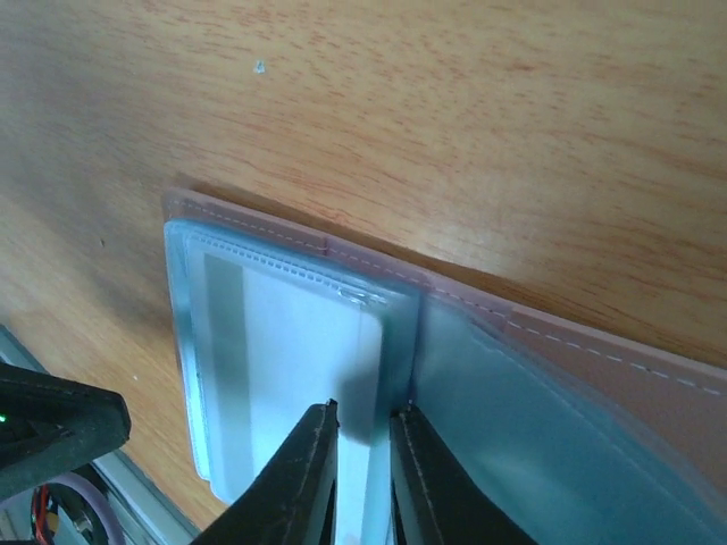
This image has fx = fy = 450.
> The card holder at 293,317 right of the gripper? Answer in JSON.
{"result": false}
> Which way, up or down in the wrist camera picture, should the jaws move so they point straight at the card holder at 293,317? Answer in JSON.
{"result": "up"}
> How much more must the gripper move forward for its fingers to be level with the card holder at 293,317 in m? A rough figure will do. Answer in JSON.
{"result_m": 0.01}
